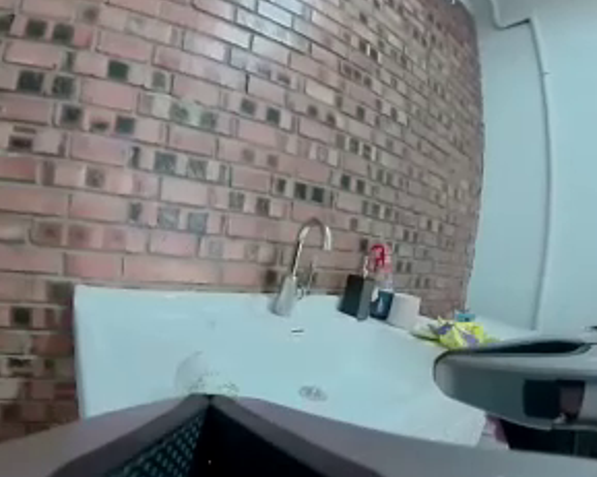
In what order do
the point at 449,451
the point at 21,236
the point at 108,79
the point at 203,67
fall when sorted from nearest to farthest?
the point at 449,451 → the point at 21,236 → the point at 108,79 → the point at 203,67

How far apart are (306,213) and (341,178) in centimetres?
18.0

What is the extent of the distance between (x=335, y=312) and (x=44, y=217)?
0.802 metres

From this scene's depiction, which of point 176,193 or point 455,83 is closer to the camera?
point 176,193

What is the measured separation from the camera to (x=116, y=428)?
68 millimetres

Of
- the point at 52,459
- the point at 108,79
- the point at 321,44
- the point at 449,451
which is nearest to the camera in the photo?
the point at 52,459

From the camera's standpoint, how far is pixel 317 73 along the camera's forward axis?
889mm

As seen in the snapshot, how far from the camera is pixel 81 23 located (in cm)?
46.4

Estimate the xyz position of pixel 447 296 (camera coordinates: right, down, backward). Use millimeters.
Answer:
(763, 286, -1594)

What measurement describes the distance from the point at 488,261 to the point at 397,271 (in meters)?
0.871

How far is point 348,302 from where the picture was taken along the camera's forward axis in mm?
955

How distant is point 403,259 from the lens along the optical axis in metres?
1.263

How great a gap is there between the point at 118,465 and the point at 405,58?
147.4cm

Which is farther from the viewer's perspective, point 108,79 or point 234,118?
point 234,118

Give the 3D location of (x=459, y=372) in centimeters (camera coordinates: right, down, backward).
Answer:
(8.3, 6.5, -15.0)

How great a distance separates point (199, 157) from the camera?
2.207ft

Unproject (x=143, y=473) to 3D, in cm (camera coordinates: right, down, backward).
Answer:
(-3.4, 5.9, -5.8)

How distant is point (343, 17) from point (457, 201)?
102.0 centimetres

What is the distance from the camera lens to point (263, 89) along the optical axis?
2.524ft

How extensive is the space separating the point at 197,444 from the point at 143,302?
58.2 centimetres

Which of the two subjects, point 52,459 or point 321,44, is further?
point 321,44

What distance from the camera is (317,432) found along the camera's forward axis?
8.1cm

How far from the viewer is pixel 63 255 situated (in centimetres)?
49.5
